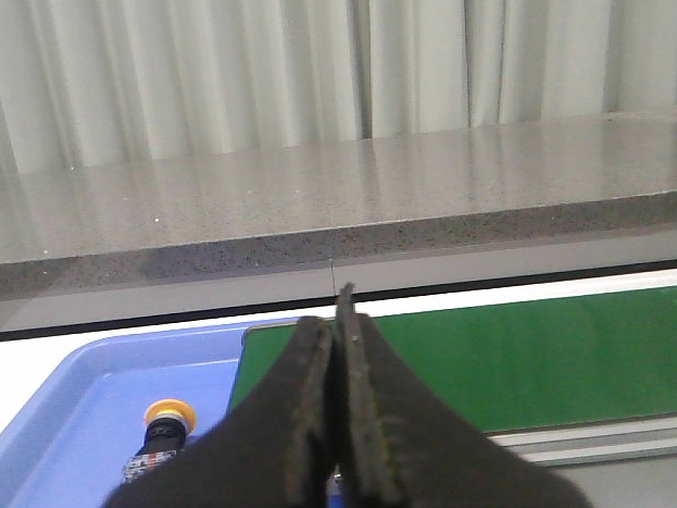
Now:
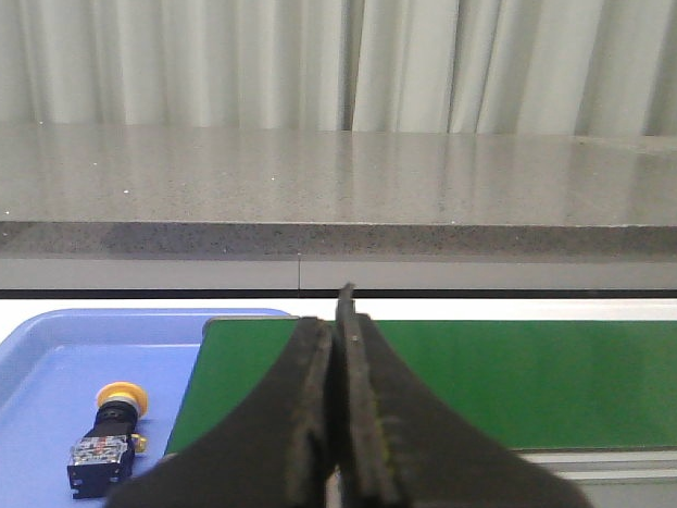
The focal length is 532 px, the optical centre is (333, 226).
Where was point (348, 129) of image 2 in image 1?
[368, 137]
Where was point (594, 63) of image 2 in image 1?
[612, 39]
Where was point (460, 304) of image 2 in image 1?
[502, 292]
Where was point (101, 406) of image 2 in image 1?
[149, 424]
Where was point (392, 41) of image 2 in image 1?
[402, 45]
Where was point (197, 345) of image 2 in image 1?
[238, 358]
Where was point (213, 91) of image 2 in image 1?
[232, 118]
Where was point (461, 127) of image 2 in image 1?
[482, 120]
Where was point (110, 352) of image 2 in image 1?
[155, 375]
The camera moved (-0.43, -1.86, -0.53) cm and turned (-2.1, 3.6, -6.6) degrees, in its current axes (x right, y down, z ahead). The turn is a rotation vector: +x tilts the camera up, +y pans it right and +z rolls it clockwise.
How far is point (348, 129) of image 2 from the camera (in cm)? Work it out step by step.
Match in image 1: (368, 137)
Lens distortion: small
Without the rotation = (368, 137) rotated by (2.1, -3.6, 6.6) degrees = (346, 120)
Disparity in y = 120 - 129 = -9 px, too small to triangulate
Depth by eye ~ 120.8 cm
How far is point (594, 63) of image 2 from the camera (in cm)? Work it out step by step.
Match in image 1: (612, 39)
Lens distortion: small
Without the rotation = (612, 39) rotated by (2.1, -3.6, 6.6) degrees = (594, 54)
Disparity in y = 54 - 63 = -9 px, too small to triangulate
Depth by eye ~ 117.7 cm
